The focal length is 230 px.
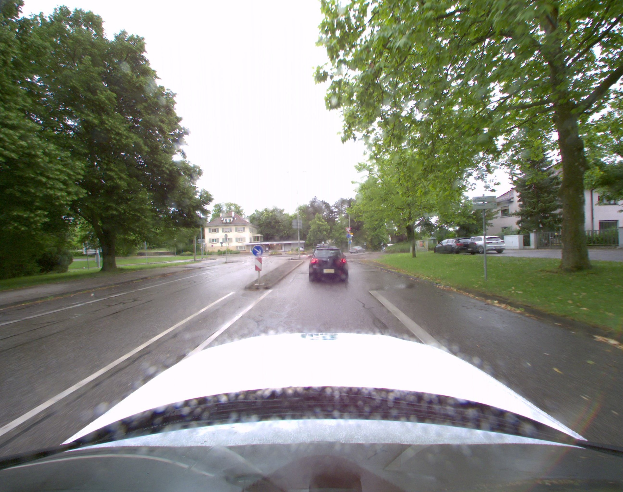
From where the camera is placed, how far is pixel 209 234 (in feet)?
238

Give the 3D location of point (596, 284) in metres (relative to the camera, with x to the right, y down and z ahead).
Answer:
(7.37, 1.02, 6.12)

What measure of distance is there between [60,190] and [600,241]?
34.2m

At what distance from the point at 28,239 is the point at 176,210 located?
366 inches

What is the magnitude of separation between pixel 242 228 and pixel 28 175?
64.7 meters

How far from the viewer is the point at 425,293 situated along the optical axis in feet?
24.2

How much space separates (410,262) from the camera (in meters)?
14.9

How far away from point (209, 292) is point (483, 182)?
14.8 metres

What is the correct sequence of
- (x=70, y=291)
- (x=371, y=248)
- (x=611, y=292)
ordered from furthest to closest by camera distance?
1. (x=371, y=248)
2. (x=70, y=291)
3. (x=611, y=292)

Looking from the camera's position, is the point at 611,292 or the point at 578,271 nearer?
the point at 611,292

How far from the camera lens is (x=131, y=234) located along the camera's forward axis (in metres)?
18.6

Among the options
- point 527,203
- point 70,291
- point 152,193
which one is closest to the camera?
point 70,291

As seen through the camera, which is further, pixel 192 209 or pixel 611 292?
pixel 192 209

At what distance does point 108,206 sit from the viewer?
14.7 meters

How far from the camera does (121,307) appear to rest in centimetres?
667

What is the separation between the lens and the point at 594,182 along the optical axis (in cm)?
1635

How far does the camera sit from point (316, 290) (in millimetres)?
8004

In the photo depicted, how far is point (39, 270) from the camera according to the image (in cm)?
2150

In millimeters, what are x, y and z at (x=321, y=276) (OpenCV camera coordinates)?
(228, 1347, 9872)

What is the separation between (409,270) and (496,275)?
4.21 metres

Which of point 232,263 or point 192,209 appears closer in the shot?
point 192,209

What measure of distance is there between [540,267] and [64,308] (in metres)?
15.6

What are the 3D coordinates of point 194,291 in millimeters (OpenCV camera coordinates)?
(-4503, 1717, 8611)
